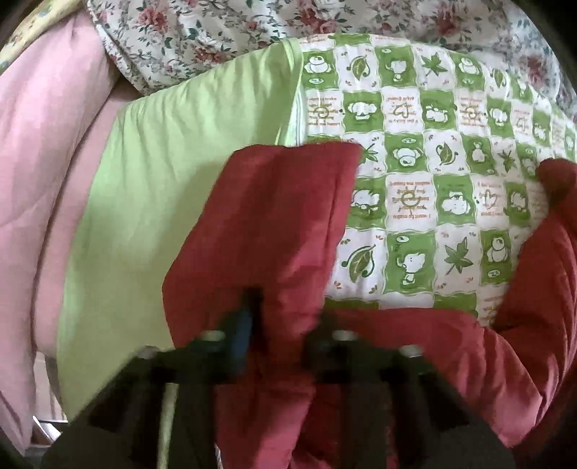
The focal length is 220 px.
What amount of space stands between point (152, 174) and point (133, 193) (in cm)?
3.9

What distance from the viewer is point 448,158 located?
5.70 inches

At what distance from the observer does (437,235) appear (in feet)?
0.437

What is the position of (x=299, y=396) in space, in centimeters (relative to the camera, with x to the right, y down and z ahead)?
(1.0, 7.5, 8.5)

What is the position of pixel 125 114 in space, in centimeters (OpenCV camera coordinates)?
(-26.7, -21.4, 27.9)

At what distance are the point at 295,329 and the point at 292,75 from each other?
8.83 inches

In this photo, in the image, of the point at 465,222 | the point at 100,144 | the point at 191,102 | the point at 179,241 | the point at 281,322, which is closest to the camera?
the point at 281,322

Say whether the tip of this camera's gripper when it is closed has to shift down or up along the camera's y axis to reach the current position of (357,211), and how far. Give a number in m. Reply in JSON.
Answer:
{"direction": "up", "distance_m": 0.054}

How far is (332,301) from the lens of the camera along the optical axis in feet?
0.473

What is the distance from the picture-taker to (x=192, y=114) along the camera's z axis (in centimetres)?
23.5

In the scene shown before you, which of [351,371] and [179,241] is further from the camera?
[179,241]

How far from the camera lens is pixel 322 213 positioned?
105 mm

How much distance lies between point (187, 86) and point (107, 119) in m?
0.195

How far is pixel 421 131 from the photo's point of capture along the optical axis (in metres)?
0.158

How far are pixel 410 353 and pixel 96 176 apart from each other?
16.61 inches

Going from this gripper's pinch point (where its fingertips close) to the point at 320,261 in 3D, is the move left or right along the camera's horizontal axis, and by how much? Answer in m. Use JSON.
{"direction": "right", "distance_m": 0.020}

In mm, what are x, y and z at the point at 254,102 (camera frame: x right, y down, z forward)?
(-25, -144, 209)

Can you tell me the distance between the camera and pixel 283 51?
0.573 ft

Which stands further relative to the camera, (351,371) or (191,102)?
(191,102)

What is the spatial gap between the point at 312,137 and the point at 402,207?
10.8cm

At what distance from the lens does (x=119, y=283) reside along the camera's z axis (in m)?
0.210

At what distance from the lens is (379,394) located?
0.156 ft

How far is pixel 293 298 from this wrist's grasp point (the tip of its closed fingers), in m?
0.037

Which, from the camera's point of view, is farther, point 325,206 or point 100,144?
point 100,144

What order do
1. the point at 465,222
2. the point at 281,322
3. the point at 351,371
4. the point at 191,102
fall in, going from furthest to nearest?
the point at 191,102 → the point at 465,222 → the point at 281,322 → the point at 351,371

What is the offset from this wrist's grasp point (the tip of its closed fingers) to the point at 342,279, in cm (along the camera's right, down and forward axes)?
(4.5, -0.5, 1.7)
